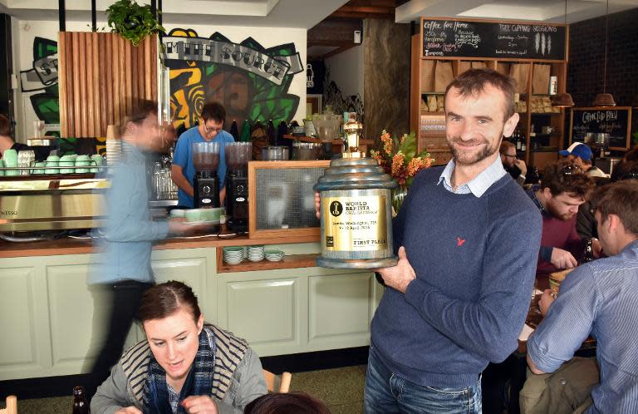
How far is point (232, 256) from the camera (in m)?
3.848
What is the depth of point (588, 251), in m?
3.348
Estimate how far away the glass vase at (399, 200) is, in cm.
386.7
